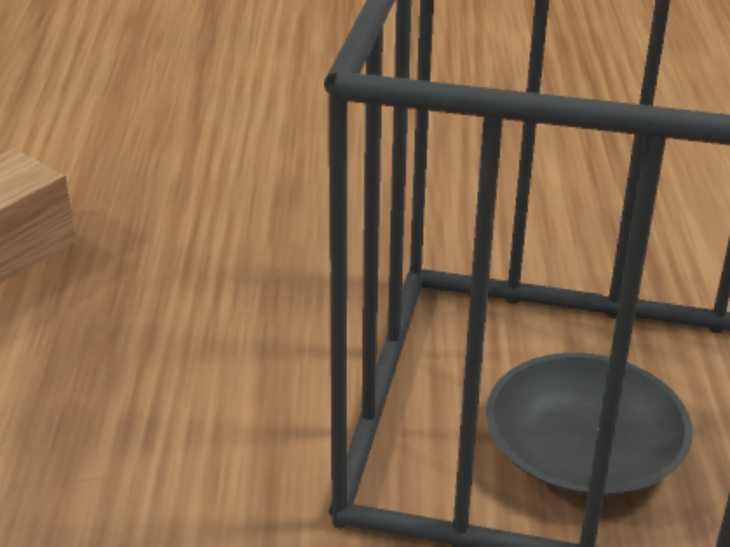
[request] From the camera, how far is the bowl at column 565, row 422? Reply in plain English.
[reply] Seen from the camera, the bowl at column 565, row 422 lies at a depth of 519 mm.
[request] How far is the spot at column 589, row 403 located from the bowl at column 565, row 422? Reply in plain English.
[reply] From the spot at column 589, row 403 to the bowl at column 565, row 422 it is 16 mm.
[request] Does the camera see the spot at column 553, row 465 at a greater distance than the spot at column 439, row 168?
[reply] No.
[request] From the camera, how far is the spot at column 706, row 443? Reply in plain English.
[reply] The spot at column 706, row 443 appears at a camera distance of 516 mm.
